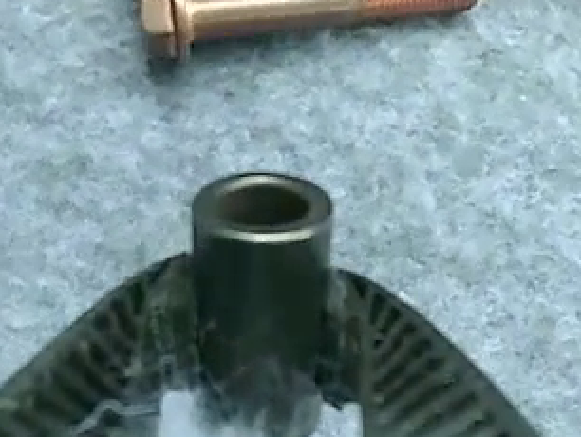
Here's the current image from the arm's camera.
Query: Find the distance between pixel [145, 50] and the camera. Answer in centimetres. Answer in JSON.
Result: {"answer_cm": 18.8}
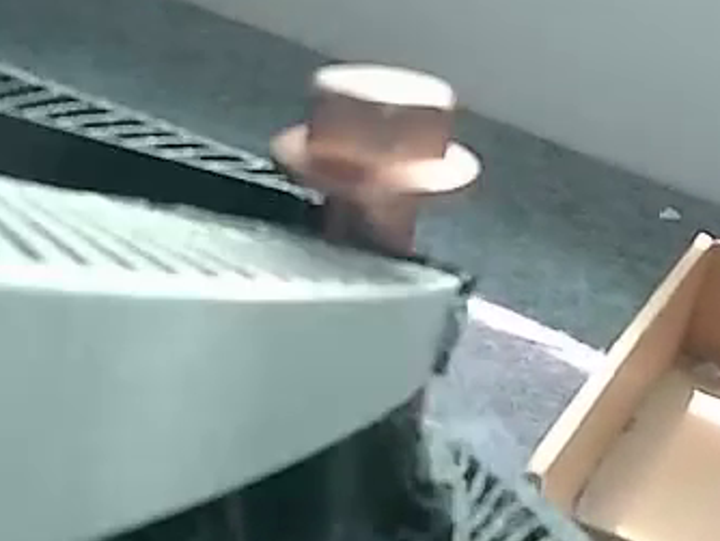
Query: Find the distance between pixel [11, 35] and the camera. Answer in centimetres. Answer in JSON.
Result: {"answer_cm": 54.3}
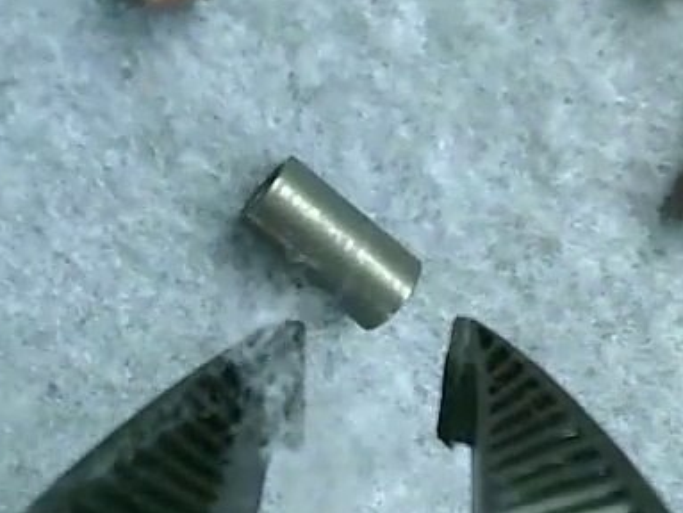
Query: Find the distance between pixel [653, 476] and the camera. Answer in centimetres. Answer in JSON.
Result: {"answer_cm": 18.5}
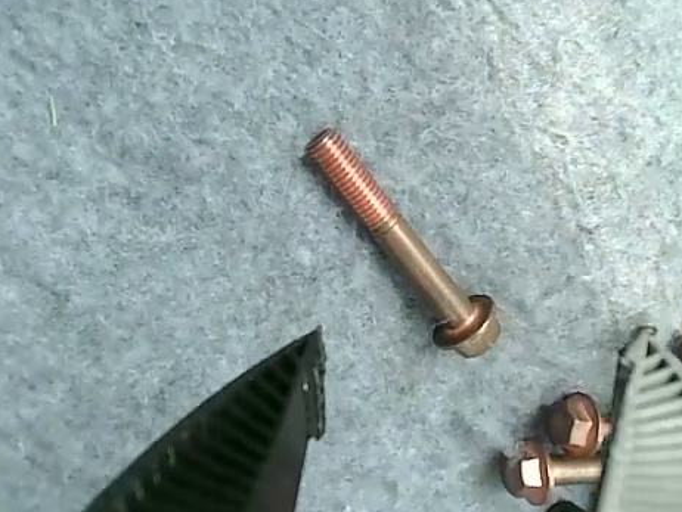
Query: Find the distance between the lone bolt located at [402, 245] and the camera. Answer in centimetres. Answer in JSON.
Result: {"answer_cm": 17.7}
